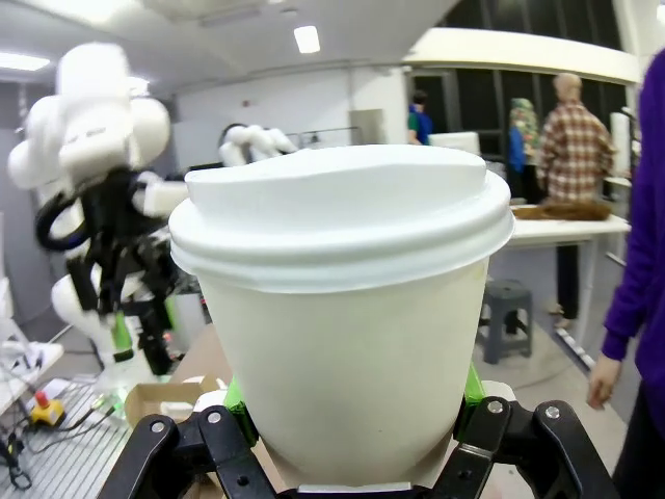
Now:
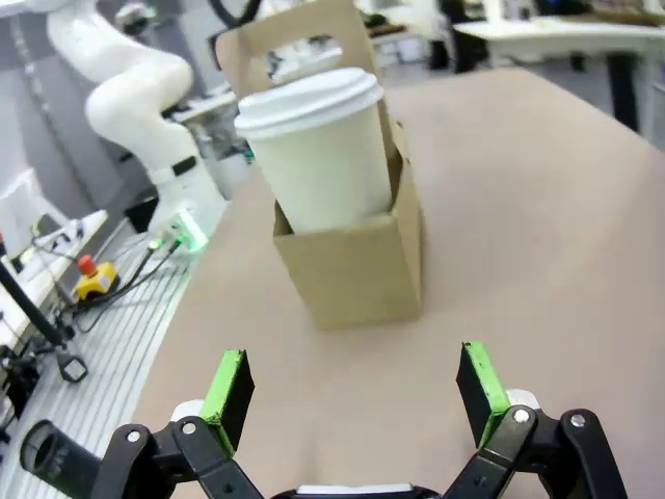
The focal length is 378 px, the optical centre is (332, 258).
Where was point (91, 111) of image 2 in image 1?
[59, 298]
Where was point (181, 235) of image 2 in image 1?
[116, 404]
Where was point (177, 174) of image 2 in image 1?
[117, 361]
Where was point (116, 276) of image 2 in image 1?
[63, 413]
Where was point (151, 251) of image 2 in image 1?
[92, 409]
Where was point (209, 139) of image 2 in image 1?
hidden
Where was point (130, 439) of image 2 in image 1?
on the gripper
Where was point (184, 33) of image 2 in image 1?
[179, 141]
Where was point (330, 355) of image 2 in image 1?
out of view
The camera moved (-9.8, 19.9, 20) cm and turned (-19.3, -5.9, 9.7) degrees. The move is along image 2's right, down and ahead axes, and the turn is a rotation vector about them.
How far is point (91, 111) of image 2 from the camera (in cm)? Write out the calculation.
Same point in image 1: (59, 298)
Lens distortion: too large to triangulate
Depth ≈ 52.8 cm
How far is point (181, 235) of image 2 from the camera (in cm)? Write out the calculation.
Same point in image 1: (116, 404)
Lens distortion: too large to triangulate
Depth ≈ 73.2 cm
